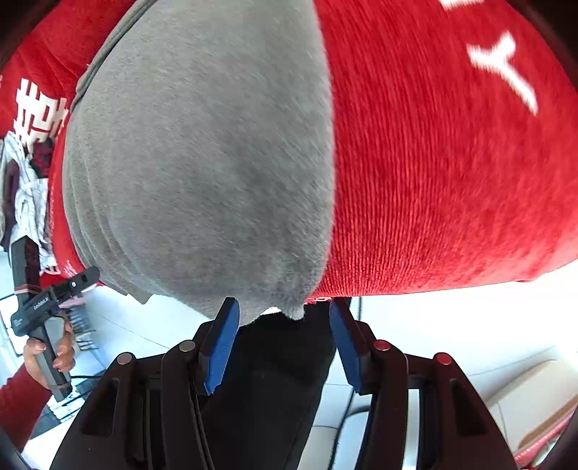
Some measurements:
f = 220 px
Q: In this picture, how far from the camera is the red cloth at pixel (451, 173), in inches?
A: about 2.6in
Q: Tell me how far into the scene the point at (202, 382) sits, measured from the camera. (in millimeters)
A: about 64mm
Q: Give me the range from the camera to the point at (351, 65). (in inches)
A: about 2.1in
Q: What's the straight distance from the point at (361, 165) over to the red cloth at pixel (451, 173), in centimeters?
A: about 3.9cm
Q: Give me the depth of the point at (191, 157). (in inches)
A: about 3.5in
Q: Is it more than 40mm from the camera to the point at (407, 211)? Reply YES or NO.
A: YES
